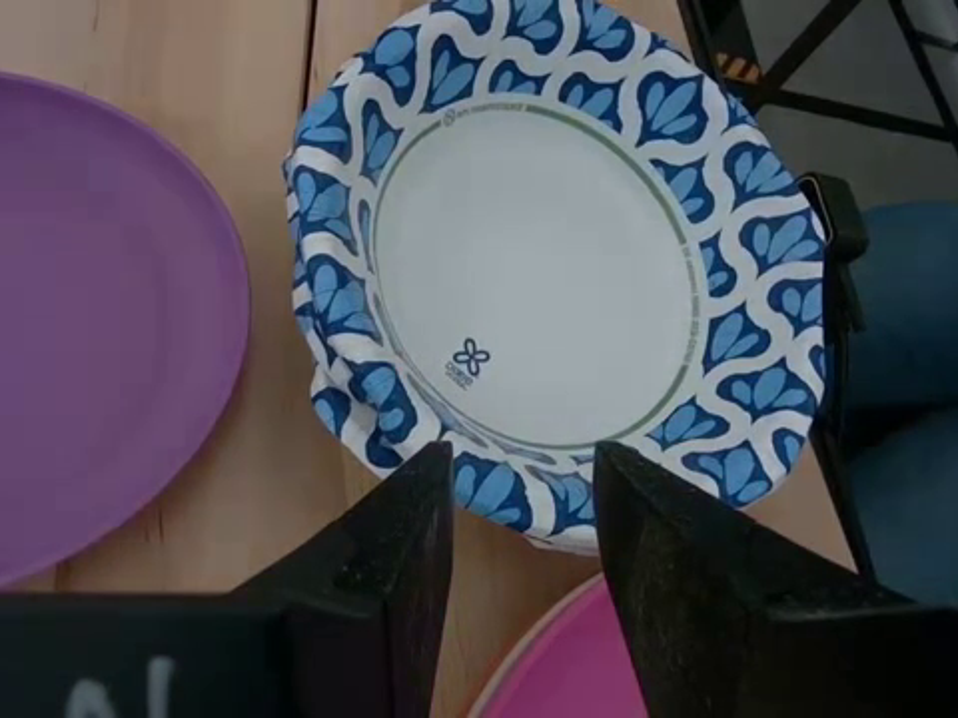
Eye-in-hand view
Operator: In the wrist view, how should the gripper be shifted to sit in line with the purple plate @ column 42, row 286? A rough figure will do.
Robot: left 178mm; up 0mm
Operator: What's the approach-axis offset to the purple plate from the fingertips? A rough figure will do.
Robot: roughly 145mm
